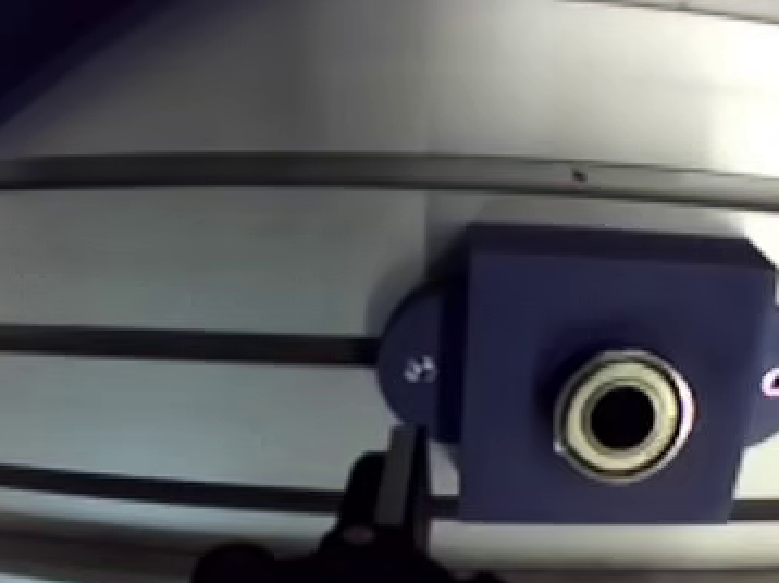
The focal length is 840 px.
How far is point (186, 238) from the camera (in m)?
0.211
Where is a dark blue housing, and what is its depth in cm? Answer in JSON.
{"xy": [518, 323], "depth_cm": 19.5}
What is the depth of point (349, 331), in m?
0.222
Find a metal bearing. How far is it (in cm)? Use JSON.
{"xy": [627, 414], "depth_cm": 19.9}
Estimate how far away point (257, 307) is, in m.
0.219
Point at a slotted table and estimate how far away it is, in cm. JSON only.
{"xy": [112, 236], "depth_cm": 20.9}
